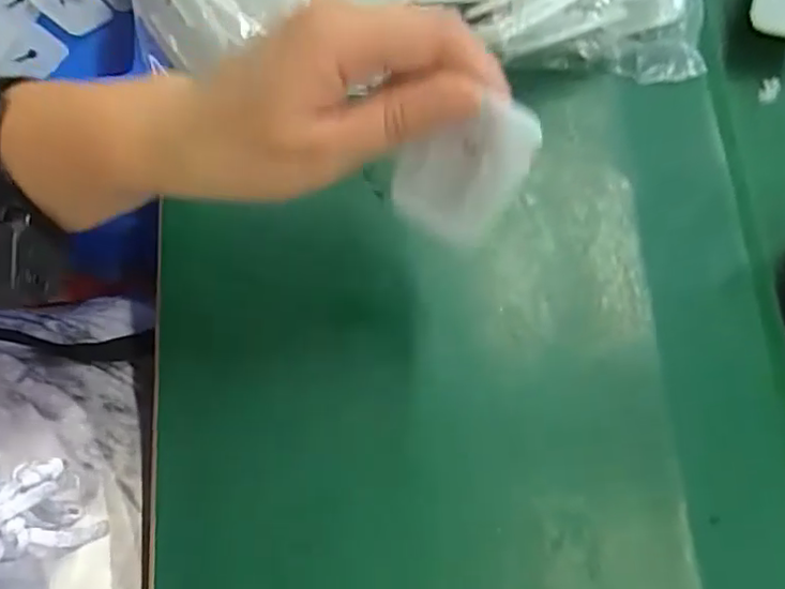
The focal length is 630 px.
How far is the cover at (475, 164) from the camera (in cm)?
23.3
